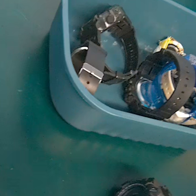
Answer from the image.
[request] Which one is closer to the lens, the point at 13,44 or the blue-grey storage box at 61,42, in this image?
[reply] The blue-grey storage box at 61,42.
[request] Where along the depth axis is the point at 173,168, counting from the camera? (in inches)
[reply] About 13 inches.
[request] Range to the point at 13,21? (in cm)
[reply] About 28 centimetres.
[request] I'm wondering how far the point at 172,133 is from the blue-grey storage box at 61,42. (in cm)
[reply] About 13 centimetres.
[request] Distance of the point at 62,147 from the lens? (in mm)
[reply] About 257 millimetres.
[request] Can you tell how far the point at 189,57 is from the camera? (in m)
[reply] About 0.32 metres.
